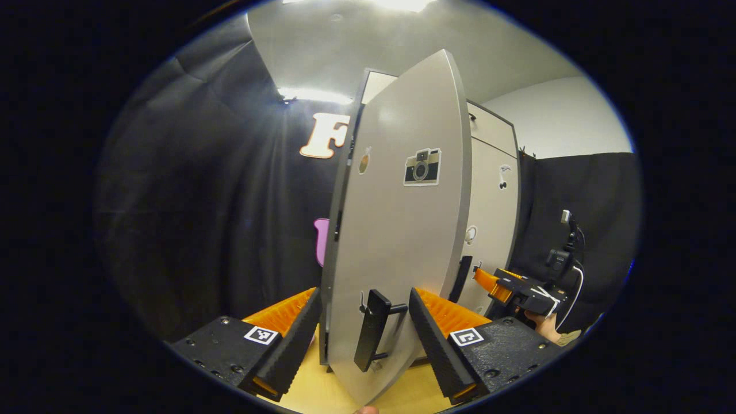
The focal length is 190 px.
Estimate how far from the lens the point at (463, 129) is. 0.119 metres.
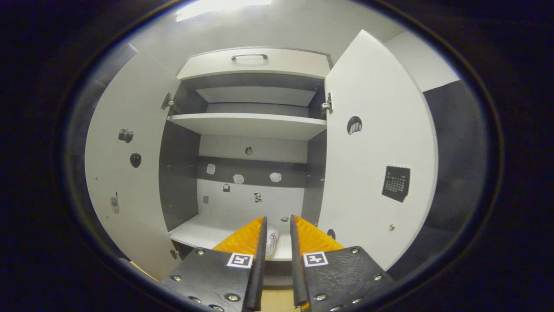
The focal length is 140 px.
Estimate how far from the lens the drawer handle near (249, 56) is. 0.333 metres.
